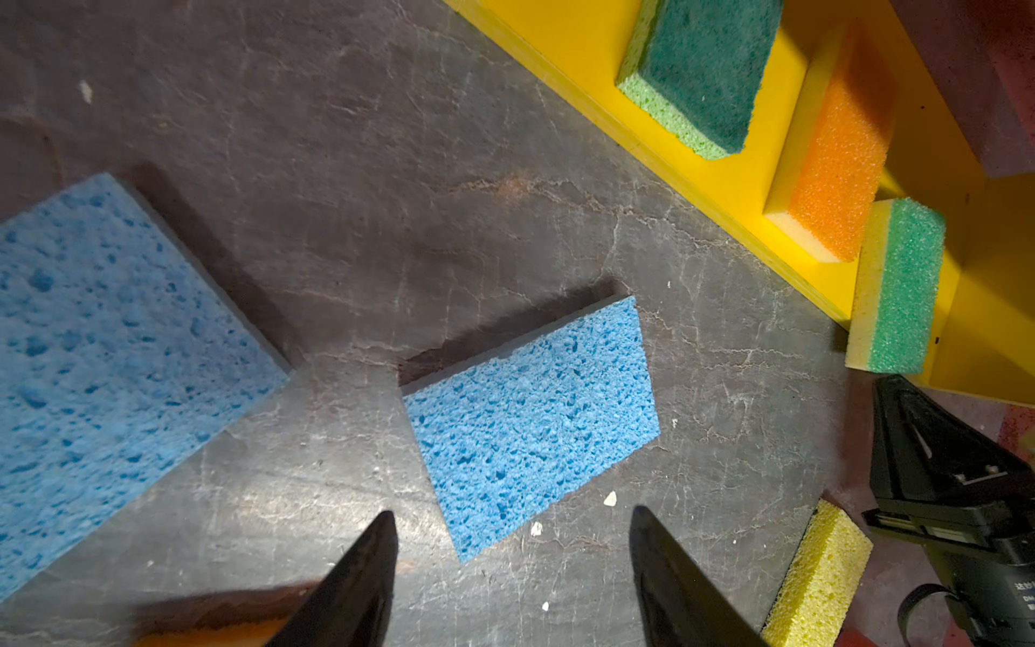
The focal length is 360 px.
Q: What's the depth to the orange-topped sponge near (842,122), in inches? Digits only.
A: 8.5
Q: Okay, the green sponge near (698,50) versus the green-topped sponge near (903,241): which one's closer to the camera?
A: green sponge
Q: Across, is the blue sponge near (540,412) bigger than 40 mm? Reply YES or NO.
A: YES.
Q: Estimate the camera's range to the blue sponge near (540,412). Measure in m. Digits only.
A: 0.168
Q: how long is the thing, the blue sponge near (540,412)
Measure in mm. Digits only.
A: 118
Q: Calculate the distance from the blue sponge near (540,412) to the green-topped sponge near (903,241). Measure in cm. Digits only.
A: 29.5
